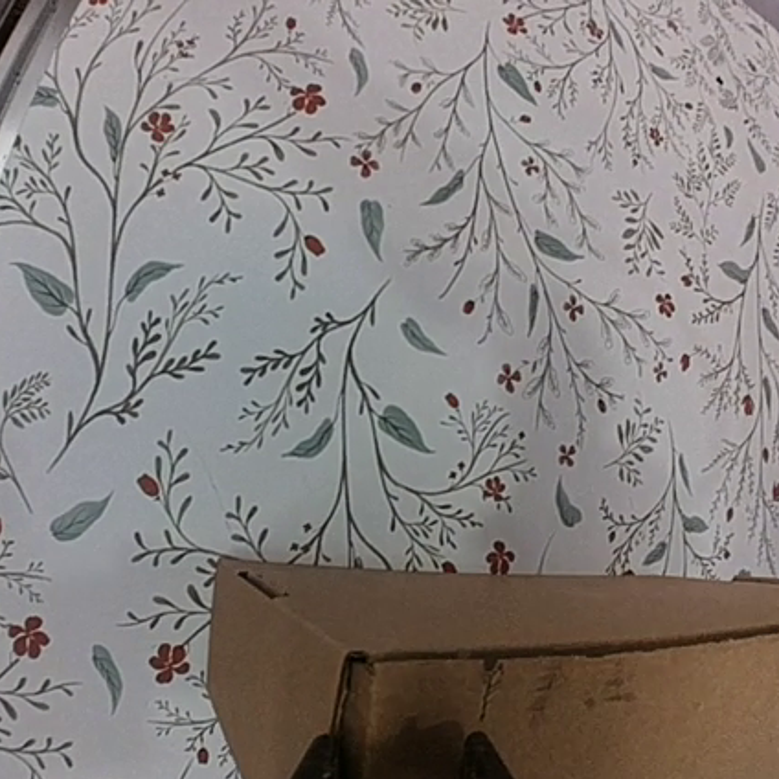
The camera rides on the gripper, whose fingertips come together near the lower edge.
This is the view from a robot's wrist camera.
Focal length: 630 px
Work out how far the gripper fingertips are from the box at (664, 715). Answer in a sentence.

The gap between the jaw tips and the box at (664, 715) is about 5.7 centimetres.

